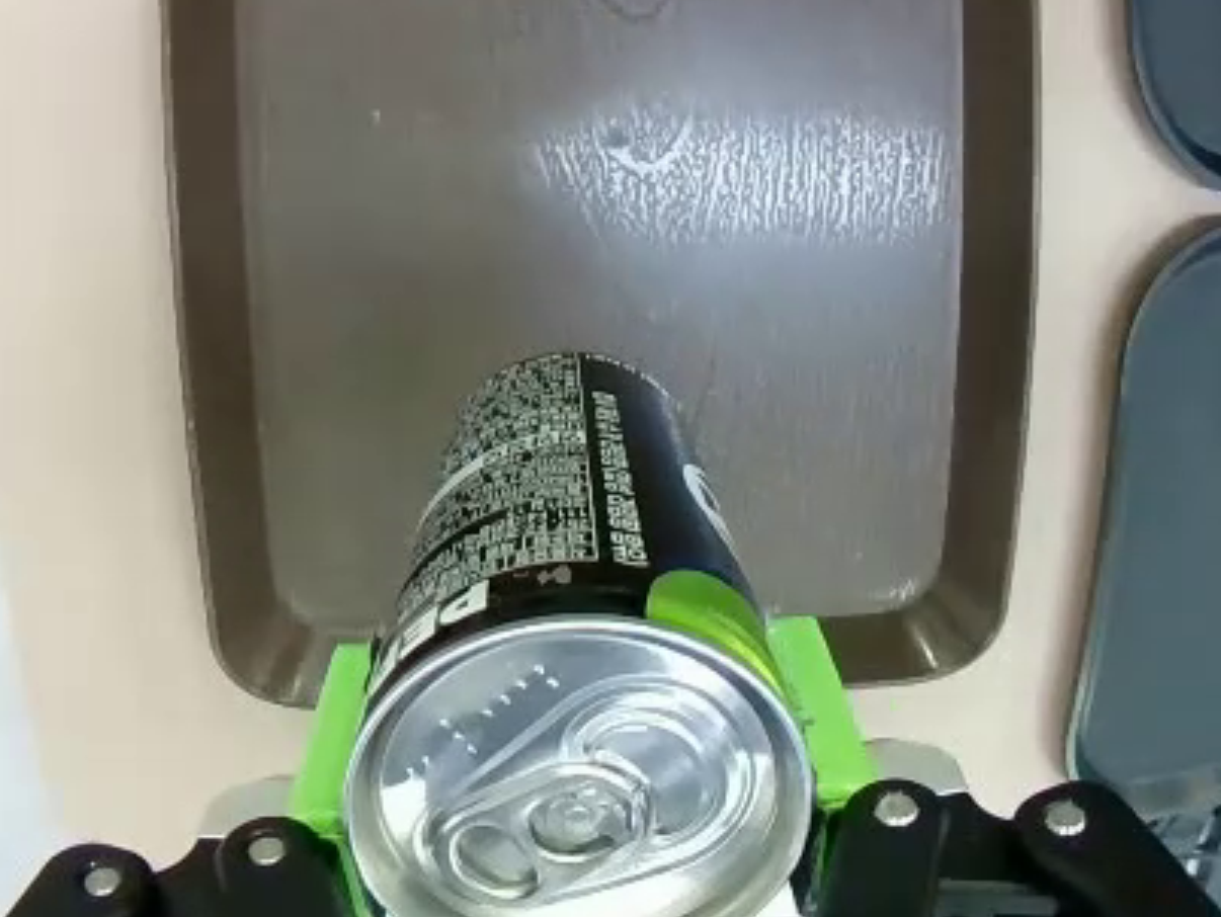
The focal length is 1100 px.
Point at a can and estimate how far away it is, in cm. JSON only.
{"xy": [581, 784], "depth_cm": 11.1}
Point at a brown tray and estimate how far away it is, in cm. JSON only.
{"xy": [514, 95], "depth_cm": 35.6}
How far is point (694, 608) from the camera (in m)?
0.118
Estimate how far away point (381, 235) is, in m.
0.366
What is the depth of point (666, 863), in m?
0.112
